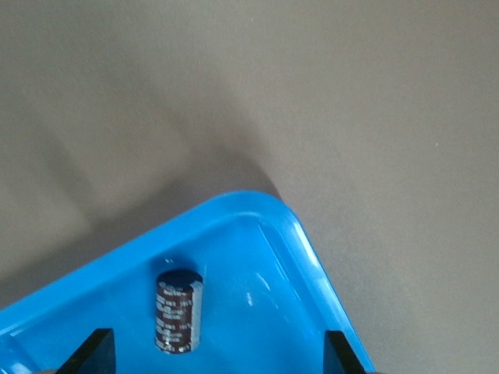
- how wide the dark-brown cylindrical capacitor is? No need to be exact. Answer in a sentence.
- In reality, the dark-brown cylindrical capacitor is 1 in wide.
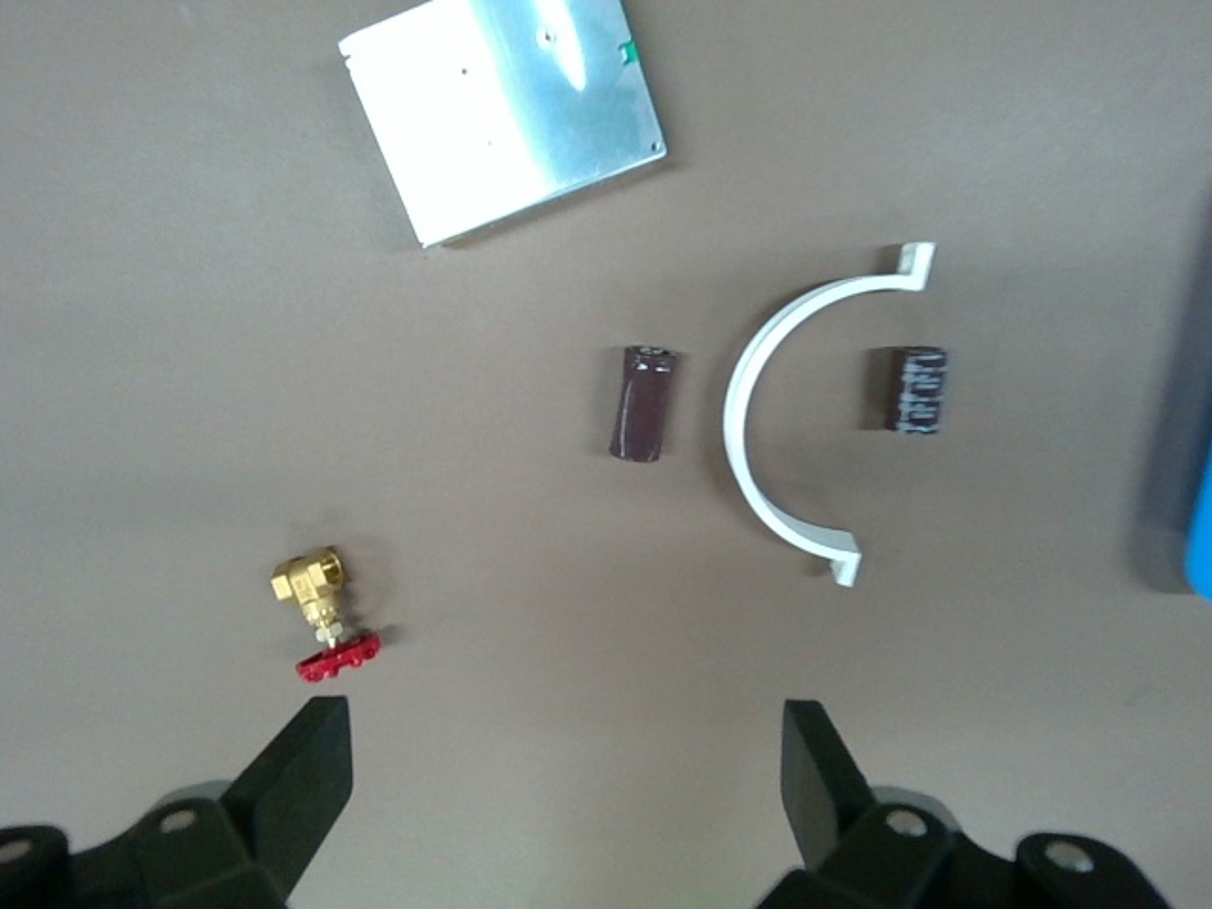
- how wide the black capacitor at column 919, row 368 is? No need to be exact. Answer in a sentence.
- In reality, the black capacitor at column 919, row 368 is 1 in wide.
